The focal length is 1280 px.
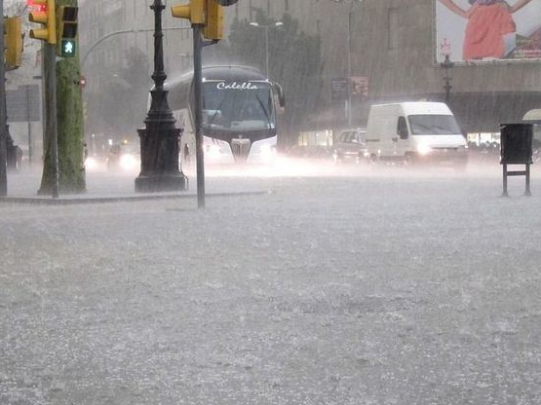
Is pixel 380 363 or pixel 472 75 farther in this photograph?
pixel 472 75

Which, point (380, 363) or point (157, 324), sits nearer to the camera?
point (380, 363)

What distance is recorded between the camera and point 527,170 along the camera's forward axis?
23092mm

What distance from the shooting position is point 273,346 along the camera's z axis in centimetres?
696

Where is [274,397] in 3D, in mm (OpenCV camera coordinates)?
(17, 864, 5656)

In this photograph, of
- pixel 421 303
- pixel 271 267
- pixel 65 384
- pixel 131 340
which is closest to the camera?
pixel 65 384

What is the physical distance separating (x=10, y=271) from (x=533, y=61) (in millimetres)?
67560

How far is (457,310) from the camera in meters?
8.22

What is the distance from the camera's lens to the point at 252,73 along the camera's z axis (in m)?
46.8

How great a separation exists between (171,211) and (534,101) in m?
60.0

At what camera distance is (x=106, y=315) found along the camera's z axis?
27.0 feet

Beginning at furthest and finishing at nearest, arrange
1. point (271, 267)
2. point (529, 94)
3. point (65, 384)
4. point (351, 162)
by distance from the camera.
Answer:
point (529, 94)
point (351, 162)
point (271, 267)
point (65, 384)

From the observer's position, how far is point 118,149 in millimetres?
68816

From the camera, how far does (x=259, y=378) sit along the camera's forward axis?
608 cm

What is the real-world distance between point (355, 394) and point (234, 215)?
42.4 feet

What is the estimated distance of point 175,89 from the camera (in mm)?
48408

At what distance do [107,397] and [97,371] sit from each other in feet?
2.06

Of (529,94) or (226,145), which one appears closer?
(226,145)

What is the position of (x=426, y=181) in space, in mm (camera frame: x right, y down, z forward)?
(3939, -529, 32311)

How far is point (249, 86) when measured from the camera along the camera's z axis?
4584 centimetres

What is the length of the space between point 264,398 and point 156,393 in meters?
0.50

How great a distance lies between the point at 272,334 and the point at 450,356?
3.94ft

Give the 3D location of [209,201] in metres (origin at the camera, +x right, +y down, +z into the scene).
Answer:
(-1.11, -0.03, 23.03)
